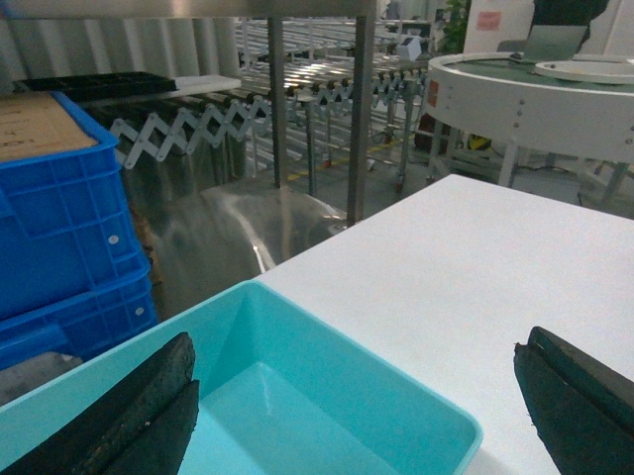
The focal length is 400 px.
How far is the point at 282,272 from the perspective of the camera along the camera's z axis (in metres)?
0.585

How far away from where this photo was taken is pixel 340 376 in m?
0.332

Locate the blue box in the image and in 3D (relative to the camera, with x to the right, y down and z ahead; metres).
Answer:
[328,396], at (0.002, 0.132, 0.355)

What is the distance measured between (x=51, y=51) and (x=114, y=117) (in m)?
0.642

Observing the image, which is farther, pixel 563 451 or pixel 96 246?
pixel 96 246

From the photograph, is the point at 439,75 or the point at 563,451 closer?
the point at 563,451

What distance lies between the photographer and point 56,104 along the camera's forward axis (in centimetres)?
64.7

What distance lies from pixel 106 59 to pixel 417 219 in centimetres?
171.8

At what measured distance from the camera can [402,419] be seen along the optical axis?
29.2 cm

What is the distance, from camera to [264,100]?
1.632 m

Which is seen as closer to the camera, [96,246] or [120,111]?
[96,246]

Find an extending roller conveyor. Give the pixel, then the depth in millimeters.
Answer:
[198,114], 1461 millimeters

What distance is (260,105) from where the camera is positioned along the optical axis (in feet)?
5.354

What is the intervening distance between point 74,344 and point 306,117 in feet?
4.968

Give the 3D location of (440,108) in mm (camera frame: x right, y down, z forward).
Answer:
(544, -666, 1898)

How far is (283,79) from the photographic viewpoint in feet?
4.406

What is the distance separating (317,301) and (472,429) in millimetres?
307

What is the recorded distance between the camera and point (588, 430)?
0.076 m

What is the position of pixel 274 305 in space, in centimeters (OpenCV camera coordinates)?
(-4.7, 5.3, 36.6)
